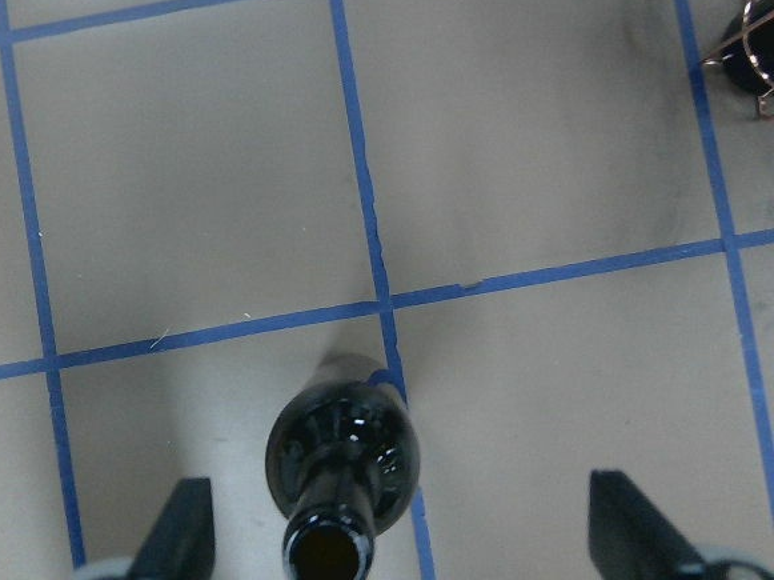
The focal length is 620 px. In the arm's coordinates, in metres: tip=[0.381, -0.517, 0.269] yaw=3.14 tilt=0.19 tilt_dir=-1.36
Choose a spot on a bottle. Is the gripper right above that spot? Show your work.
Bottle: at (343, 447)
Where the gripper would land: (389, 415)
Offset right in the picture ≈ -0.020 m
Offset up in the picture ≈ -0.010 m
Picture right, in the arm's axes = (cos(yaw), sin(yaw)) = (cos(3.14), sin(3.14)) = (-1.000, 0.002)
Picture up, in the arm's axes = (-sin(yaw), cos(yaw)) = (-0.002, -1.000)
Move = offset right × picture right + offset up × picture up = -0.020 × (-1.000, 0.002) + (-0.010) × (-0.002, -1.000) = (0.020, 0.010) m
New position = tip + move = (0.381, -0.517) + (0.020, 0.010) = (0.401, -0.507) m
Length of the move = √(0.020² + 0.010²) = 0.022 m
Lined up (within 0.02 m)? 0.022 ≥ 0.02, so no
